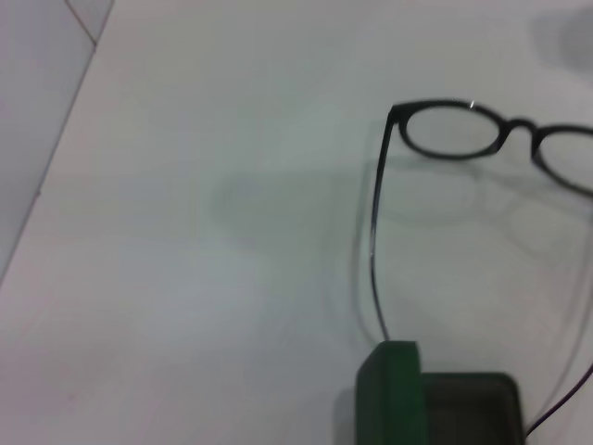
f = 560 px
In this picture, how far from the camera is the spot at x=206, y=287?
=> The spot at x=206, y=287 sits about 0.352 m away.
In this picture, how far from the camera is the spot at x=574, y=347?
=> The spot at x=574, y=347 sits about 0.295 m away.
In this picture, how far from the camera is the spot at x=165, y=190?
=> The spot at x=165, y=190 sits about 0.390 m away.
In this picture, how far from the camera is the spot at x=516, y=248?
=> The spot at x=516, y=248 sits about 0.324 m away.
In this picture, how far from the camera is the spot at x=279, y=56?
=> The spot at x=279, y=56 sits about 0.424 m away.
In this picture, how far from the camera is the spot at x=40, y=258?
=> The spot at x=40, y=258 sits about 0.385 m away.
